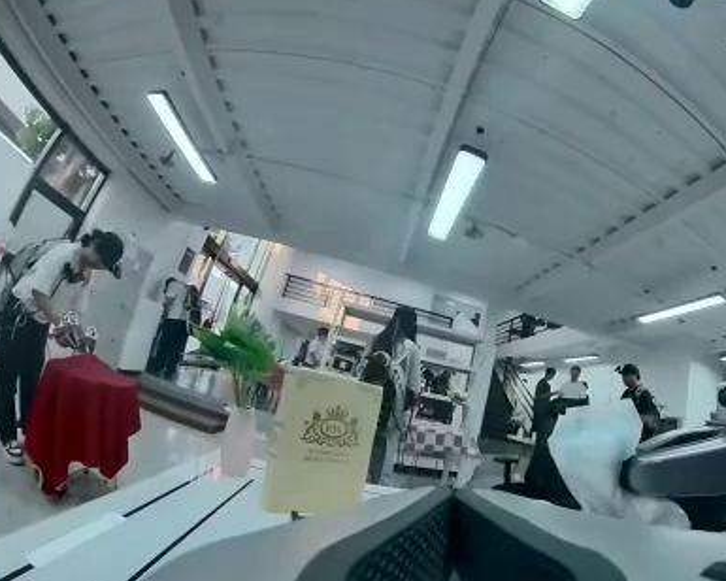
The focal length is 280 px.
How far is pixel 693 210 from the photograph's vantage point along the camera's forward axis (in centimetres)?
128.2

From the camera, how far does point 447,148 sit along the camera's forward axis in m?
2.246

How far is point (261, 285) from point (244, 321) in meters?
5.160

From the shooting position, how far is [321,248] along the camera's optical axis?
14.200 ft

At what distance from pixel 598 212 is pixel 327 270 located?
13.671ft

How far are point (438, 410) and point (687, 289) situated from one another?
3.697 m

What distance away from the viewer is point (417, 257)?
4.118m

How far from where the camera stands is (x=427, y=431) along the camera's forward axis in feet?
6.114

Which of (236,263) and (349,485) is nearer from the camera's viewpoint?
(349,485)

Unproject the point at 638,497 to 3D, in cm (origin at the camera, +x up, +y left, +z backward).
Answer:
(-12.3, -15.5, -8.7)

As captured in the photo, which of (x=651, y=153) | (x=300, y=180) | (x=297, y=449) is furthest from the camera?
(x=300, y=180)

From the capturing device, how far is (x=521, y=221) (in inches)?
105.55

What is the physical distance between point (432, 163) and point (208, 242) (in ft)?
15.398

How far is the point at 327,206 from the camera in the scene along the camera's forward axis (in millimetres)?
3675

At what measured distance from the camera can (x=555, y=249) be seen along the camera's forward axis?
111.82 inches

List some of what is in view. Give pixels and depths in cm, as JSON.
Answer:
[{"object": "white bag", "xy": [611, 461], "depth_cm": 10.4}, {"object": "beige carton", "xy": [323, 440], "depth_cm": 42.2}]

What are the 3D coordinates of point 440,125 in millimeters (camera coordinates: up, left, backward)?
(1154, -461, -1831)

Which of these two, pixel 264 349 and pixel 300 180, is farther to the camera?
pixel 300 180
